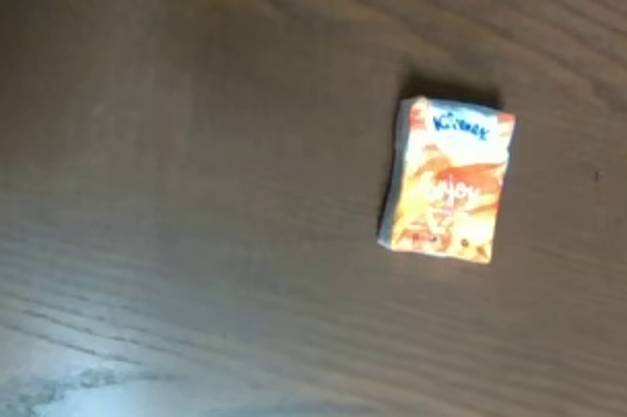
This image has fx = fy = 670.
Question: Width of the packet at (454, 135) please. I need it in cm. No need to be exact. Don't use digits.
Answer: Five centimetres

Question: Depth of the packet at (454, 135) from the viewer, in cm? No need to be exact. Don't use digits.
Answer: Thirty-one centimetres

